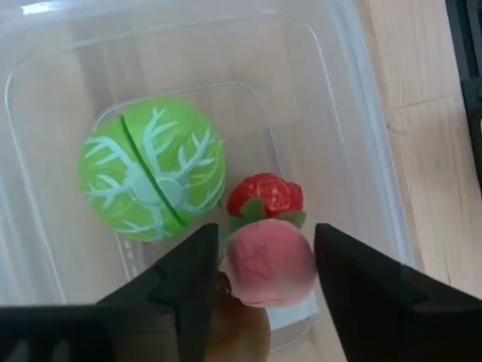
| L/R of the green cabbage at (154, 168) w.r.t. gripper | Left. |
